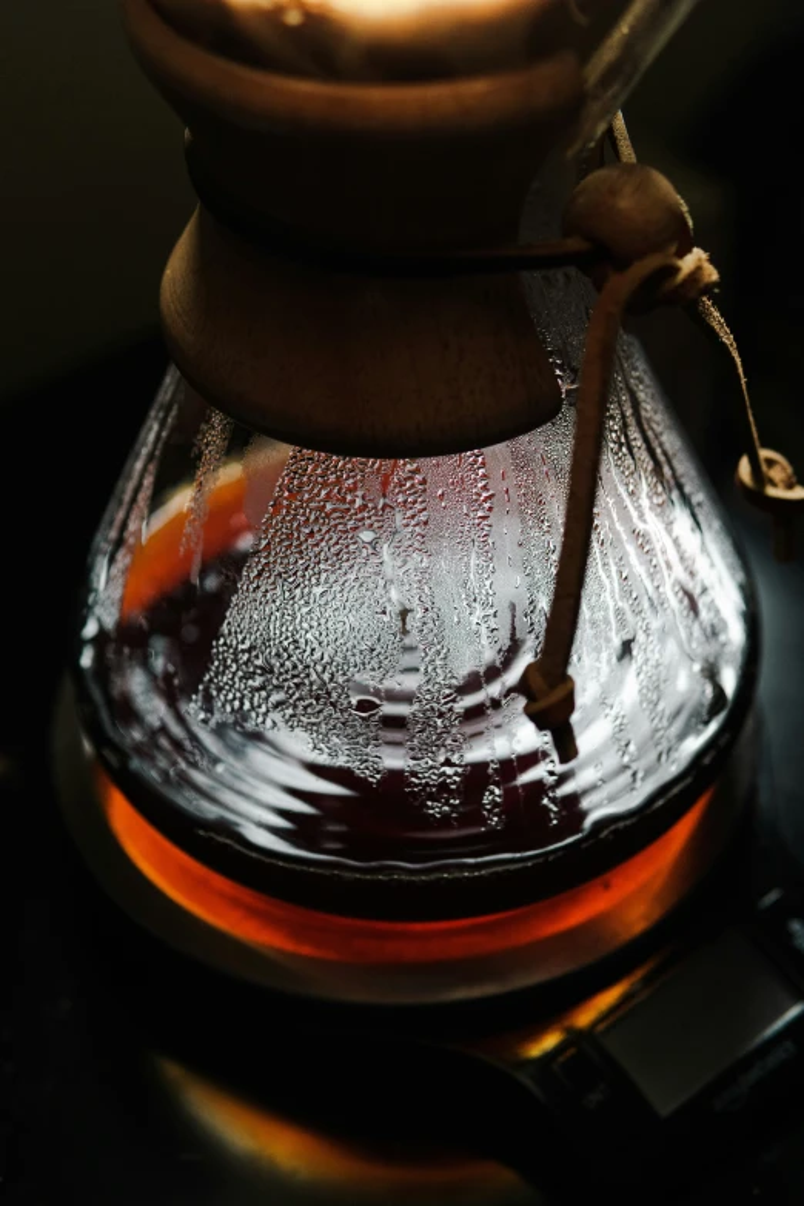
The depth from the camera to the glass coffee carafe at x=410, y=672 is 16.5 in.
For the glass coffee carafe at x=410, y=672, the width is 5.0 in.
